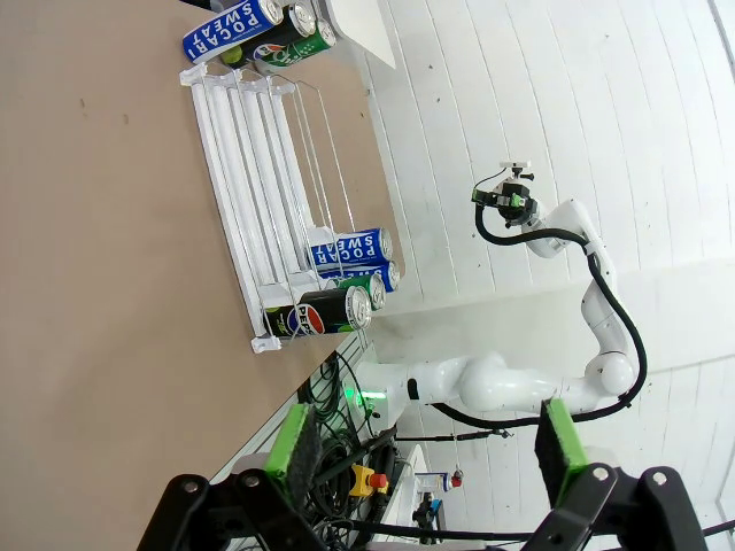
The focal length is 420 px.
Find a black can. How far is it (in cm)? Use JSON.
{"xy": [330, 310], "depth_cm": 49.1}
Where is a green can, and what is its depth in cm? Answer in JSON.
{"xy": [323, 39], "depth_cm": 54.9}
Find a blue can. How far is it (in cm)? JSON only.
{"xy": [250, 17], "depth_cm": 41.1}
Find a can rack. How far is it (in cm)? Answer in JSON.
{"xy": [246, 129], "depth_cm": 55.3}
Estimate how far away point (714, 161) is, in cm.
143.8
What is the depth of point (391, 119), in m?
1.988
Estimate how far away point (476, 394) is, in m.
0.913
